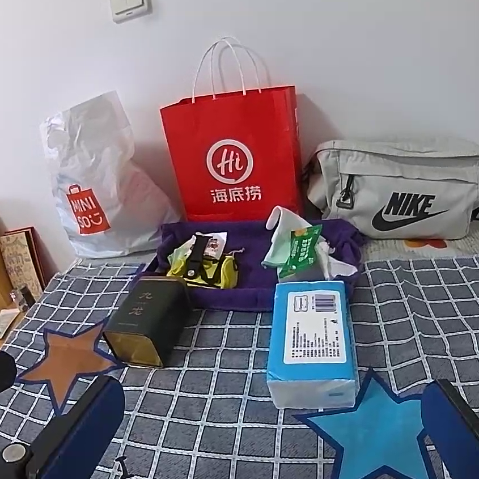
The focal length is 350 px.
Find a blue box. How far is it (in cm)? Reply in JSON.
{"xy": [312, 368], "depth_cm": 34.1}
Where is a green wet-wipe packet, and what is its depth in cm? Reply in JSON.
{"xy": [302, 258], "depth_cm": 50.9}
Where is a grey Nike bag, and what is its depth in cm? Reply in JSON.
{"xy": [425, 189], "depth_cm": 56.6}
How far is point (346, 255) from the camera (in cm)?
54.7
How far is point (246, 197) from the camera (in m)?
0.638
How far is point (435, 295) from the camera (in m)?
0.492
